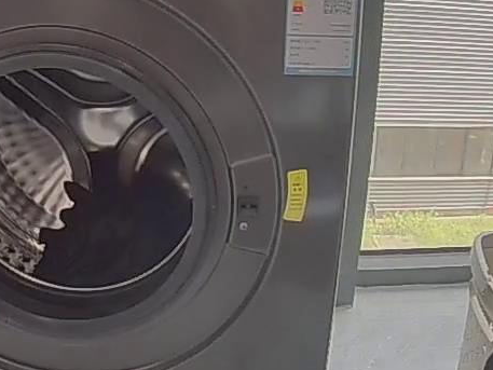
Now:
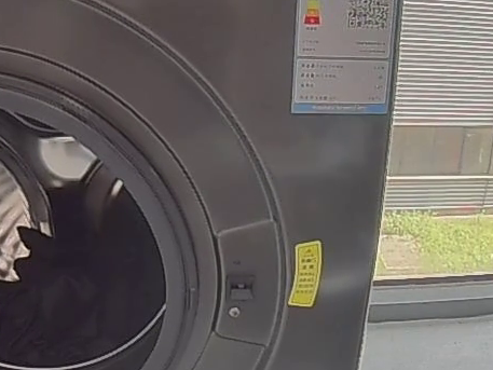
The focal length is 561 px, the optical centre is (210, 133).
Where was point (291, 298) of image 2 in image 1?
[285, 214]
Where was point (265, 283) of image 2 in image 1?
[266, 203]
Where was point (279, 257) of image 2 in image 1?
[277, 183]
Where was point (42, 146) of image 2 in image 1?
[84, 120]
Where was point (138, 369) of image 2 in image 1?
[168, 277]
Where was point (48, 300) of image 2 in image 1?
[93, 235]
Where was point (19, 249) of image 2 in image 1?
[65, 201]
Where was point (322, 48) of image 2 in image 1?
[305, 28]
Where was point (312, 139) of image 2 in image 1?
[299, 95]
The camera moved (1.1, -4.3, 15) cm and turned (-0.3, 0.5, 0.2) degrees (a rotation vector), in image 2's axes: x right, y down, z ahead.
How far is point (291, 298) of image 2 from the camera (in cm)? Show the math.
In image 1: (285, 214)
Lens distortion: small
With the camera's turn undone = (285, 214) rotated by (0.3, -0.5, -0.2) degrees = (280, 211)
Disparity in y = 211 - 298 = -87 px
Pixels from centre = 211 - 133 = 78 px
Depth = (focal length * move down - pixels from centre * move ahead) / disparity = (561 * (-4.3) - 78 * 15) / (-87) = (-2412.3 - 1170) / (-87) = -3582.3 / (-87) = 41.2 cm
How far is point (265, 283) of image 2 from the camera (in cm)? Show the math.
In image 1: (266, 203)
Lens distortion: small
With the camera's turn undone = (266, 203) rotated by (0.3, -0.5, -0.2) degrees = (261, 200)
Disparity in y = 200 - 283 = -83 px
Pixels from centre = 200 - 133 = 67 px
Depth = (focal length * move down - pixels from centre * move ahead) / disparity = (561 * (-4.3) - 67 * 15) / (-83) = (-2412.3 - 1005) / (-83) = -3417.3 / (-83) = 41.2 cm
